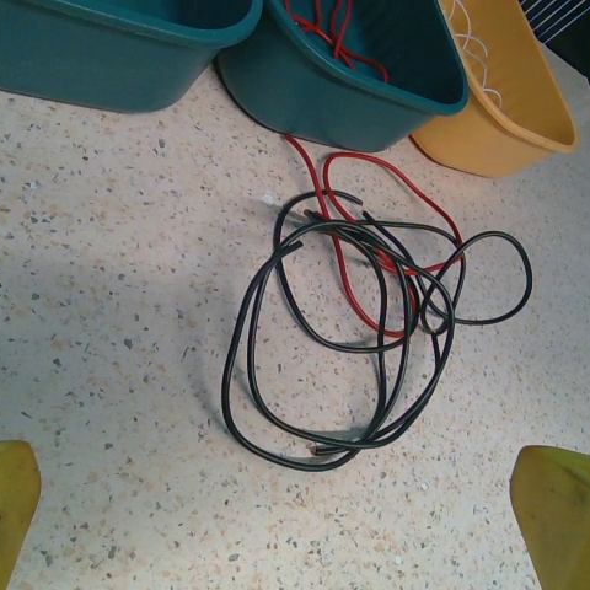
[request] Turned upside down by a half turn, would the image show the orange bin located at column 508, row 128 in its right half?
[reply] no
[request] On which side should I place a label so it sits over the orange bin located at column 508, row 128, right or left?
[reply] right
